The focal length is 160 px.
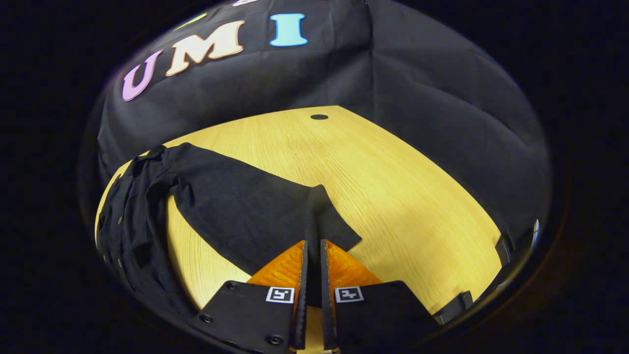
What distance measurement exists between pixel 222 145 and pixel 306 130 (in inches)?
7.99

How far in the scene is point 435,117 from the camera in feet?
1.48

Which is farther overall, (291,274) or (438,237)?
(438,237)

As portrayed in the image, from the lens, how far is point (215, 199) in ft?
0.67

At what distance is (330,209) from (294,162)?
114 millimetres

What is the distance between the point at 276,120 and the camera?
42.4 cm

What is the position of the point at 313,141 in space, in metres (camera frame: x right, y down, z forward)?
(0.006, -0.116, 0.313)

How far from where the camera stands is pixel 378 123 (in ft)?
2.48

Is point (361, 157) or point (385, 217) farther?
point (361, 157)

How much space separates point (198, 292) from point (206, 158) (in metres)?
0.28

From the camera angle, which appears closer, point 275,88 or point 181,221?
point 181,221

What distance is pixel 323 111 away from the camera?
48.1cm

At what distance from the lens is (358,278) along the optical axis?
0.08 m

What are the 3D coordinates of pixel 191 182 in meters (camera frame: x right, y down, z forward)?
(-0.211, -0.019, 0.229)

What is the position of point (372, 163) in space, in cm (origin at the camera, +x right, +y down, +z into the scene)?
(10.6, -5.5, 25.9)

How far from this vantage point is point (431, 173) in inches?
9.65

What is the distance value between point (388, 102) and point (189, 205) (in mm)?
894

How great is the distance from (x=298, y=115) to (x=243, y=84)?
12.81 inches

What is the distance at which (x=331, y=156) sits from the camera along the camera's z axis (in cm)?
27.3

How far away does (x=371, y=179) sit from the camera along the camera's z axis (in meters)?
0.23

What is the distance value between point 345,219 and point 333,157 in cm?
13.6

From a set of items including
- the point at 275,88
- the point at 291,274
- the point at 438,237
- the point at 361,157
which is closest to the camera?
the point at 291,274

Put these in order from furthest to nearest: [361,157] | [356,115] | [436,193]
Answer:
[356,115]
[361,157]
[436,193]
